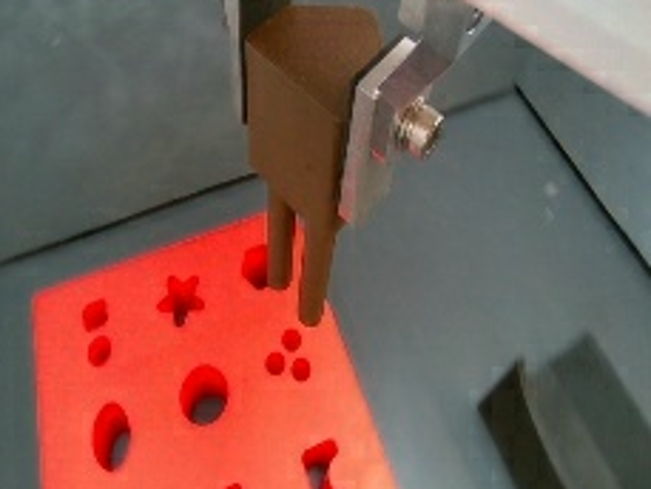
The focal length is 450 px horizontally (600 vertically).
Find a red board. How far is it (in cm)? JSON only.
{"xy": [169, 450], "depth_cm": 31.3}
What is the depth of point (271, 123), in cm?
13.6
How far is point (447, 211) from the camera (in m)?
0.48
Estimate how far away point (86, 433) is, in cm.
31.7
